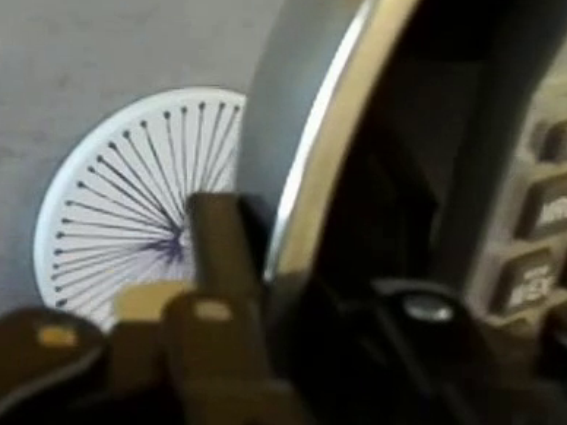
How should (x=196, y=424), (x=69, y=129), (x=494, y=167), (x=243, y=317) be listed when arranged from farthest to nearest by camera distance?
(x=69, y=129)
(x=494, y=167)
(x=243, y=317)
(x=196, y=424)

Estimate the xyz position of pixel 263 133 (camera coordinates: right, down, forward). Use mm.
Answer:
(-3, -11, 158)

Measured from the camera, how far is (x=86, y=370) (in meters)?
0.12

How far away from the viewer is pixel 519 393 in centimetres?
11.1

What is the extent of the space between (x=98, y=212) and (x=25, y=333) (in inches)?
9.57

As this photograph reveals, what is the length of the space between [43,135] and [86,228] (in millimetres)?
39

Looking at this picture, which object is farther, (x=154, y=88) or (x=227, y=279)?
(x=154, y=88)

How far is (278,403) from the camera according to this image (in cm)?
10.5

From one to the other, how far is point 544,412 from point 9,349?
0.05m

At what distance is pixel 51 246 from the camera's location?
0.35m

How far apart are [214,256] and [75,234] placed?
0.22 metres

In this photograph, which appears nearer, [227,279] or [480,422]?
[480,422]

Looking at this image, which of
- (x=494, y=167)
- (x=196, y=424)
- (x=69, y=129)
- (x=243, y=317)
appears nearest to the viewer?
(x=196, y=424)

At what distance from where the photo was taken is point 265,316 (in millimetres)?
145

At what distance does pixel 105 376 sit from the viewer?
0.399ft

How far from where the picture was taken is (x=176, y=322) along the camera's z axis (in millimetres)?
126

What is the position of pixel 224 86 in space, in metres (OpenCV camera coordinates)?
(-0.020, -0.042, 0.363)

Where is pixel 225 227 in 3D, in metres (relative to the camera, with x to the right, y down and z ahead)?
(-0.008, 0.002, 0.153)

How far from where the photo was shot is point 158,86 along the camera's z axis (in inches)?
13.79

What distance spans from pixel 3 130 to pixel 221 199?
0.19m

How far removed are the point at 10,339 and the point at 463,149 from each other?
96mm

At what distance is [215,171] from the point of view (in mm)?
378

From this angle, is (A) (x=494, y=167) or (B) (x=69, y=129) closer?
(A) (x=494, y=167)
